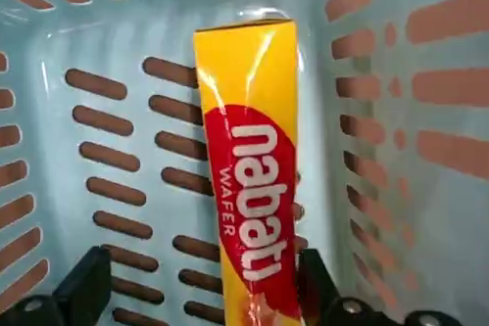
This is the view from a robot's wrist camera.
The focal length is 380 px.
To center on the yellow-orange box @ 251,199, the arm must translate right.
